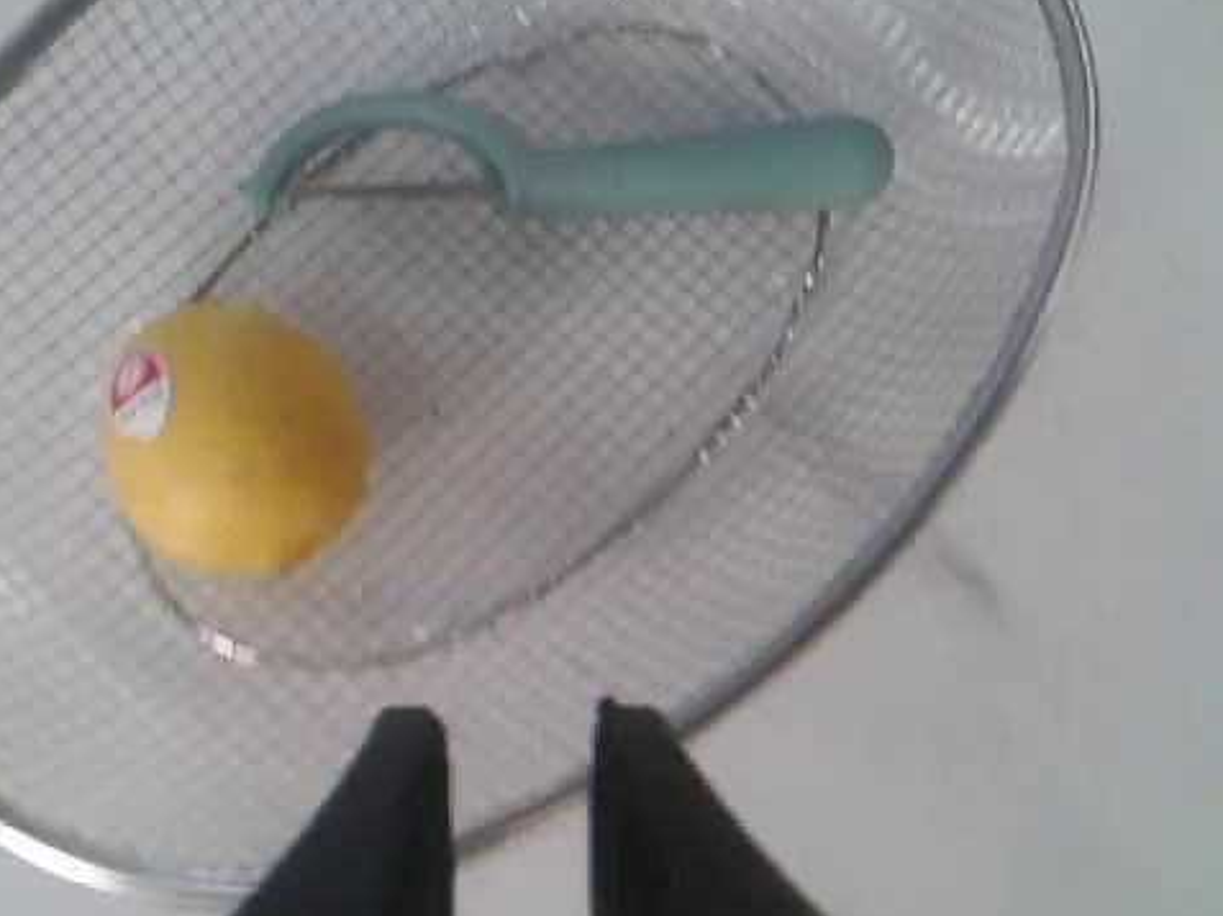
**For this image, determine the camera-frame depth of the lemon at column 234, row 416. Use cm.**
Approx. 26.9 cm

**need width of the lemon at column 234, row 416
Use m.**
Approx. 0.058 m

